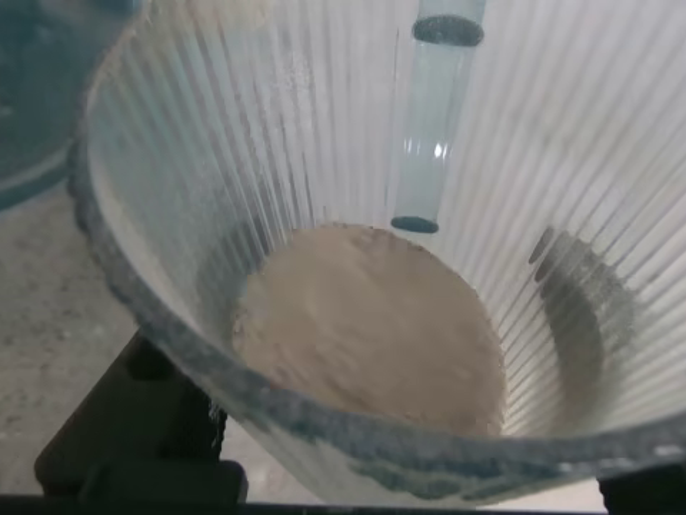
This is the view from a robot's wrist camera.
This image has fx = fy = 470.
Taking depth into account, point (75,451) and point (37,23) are 117 millimetres apart.
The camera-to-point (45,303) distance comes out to 183 millimetres.
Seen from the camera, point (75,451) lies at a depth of 67 millimetres.
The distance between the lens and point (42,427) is 181 millimetres.
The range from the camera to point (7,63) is 126 millimetres.
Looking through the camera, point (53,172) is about 108 millimetres away.
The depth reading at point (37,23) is 127 millimetres.
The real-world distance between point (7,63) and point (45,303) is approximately 94 millimetres.
